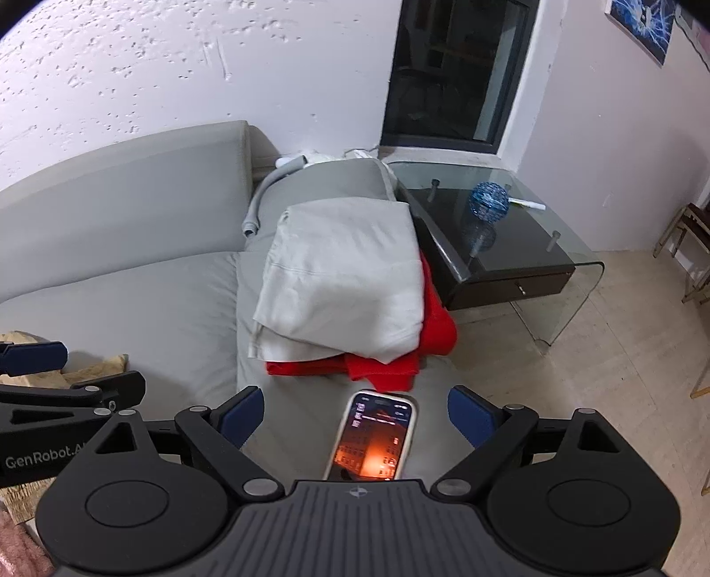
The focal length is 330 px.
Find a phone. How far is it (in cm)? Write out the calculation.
Location: (372, 437)
Opposite edges: (339, 431), (407, 449)
Size in the image = √((407 - 339)² + (449 - 431)²) = 70 px
Real size ≈ 8.0 cm
Distance = focal length × real size / size in the image = 330 × 8.0 / 70 = 37.7 cm
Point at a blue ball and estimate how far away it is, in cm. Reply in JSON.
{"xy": [488, 198], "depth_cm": 64.7}
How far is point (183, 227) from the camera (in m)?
0.60
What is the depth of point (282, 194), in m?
0.61
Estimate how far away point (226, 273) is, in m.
0.59
